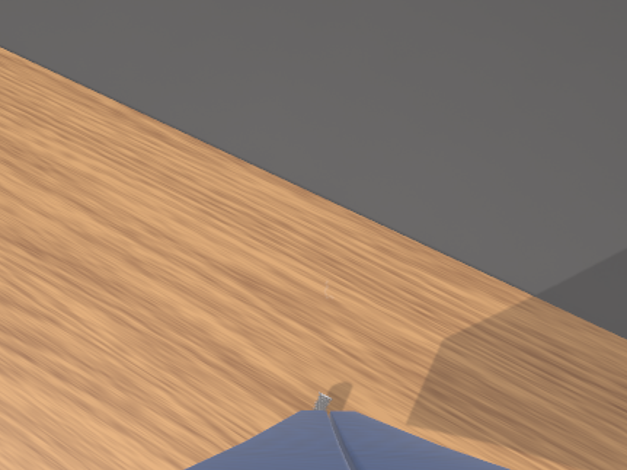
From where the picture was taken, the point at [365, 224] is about 0.155 m away.
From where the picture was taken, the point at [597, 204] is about 0.156 m away.
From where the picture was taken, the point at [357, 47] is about 0.177 m away.
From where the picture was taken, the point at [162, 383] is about 0.142 m away.
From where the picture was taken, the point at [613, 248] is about 0.151 m away.
